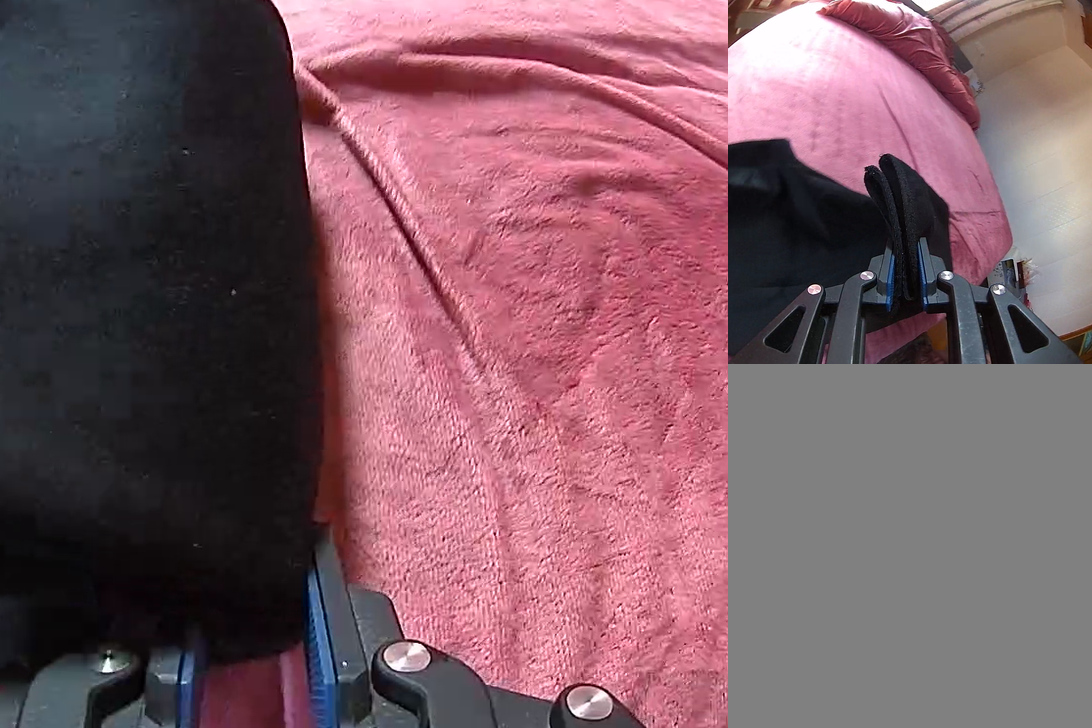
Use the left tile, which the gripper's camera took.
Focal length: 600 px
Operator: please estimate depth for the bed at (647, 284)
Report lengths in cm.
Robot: 15.9
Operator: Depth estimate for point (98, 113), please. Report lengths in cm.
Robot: 11.8
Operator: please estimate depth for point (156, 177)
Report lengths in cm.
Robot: 11.7
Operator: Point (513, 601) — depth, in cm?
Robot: 11.7
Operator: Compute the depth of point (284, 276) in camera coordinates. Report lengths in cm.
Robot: 12.9
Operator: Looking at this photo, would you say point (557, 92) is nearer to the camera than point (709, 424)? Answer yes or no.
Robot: no
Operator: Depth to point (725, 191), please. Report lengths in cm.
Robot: 17.9
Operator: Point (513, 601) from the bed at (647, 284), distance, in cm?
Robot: 9.6
